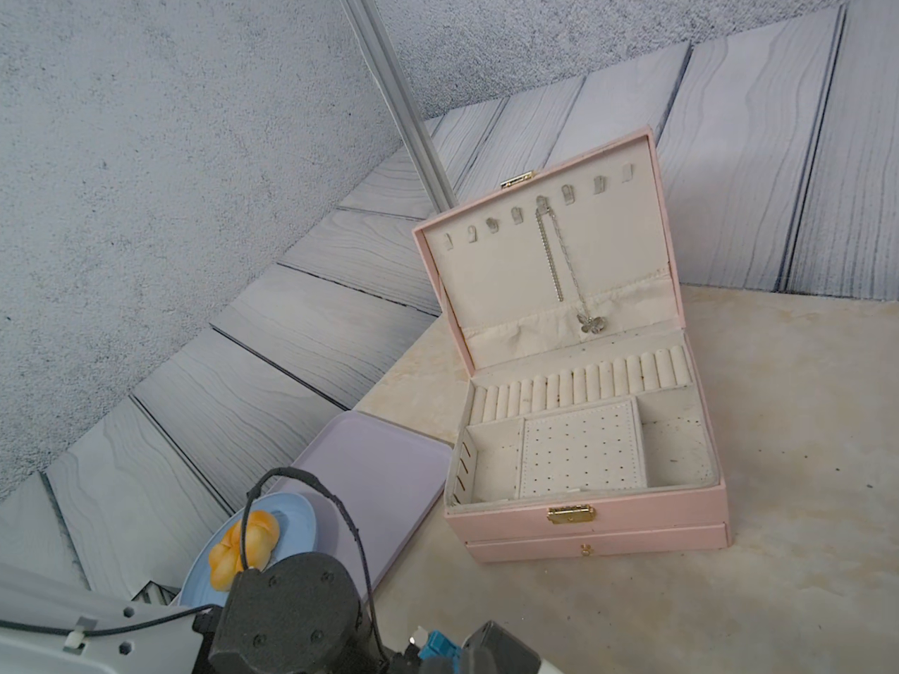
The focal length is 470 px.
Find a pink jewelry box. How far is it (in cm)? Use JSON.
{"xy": [641, 523], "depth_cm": 37.4}
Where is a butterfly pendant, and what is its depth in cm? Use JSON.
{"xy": [593, 325], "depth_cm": 48.0}
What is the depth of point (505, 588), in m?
0.439
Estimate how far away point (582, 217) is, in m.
0.441
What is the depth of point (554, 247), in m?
0.462
